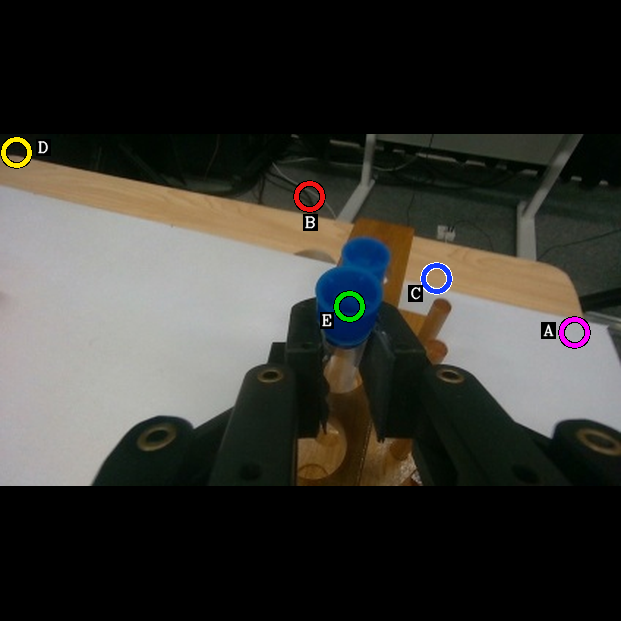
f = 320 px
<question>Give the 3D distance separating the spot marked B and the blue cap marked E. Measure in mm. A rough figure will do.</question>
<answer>1637 mm</answer>
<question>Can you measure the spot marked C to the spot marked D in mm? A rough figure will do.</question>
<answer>1462 mm</answer>
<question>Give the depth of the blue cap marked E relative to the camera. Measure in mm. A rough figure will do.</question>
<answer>74 mm</answer>
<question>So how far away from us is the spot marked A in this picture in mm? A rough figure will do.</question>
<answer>242 mm</answer>
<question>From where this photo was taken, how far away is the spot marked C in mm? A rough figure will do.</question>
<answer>314 mm</answer>
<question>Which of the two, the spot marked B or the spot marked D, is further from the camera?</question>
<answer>the spot marked B</answer>
